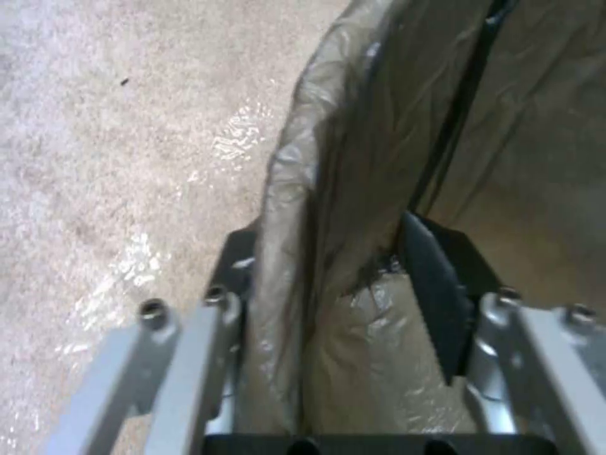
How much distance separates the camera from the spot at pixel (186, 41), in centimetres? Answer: Approx. 38.6 centimetres
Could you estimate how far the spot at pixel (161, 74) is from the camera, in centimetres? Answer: Approx. 37.1 centimetres
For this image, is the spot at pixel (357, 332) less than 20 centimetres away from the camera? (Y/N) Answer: N
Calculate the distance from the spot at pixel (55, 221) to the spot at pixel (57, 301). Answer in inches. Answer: Approx. 2.5 inches
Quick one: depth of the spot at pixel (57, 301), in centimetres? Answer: Approx. 29.0 centimetres
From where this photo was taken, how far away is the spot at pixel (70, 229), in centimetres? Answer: Approx. 31.0 centimetres
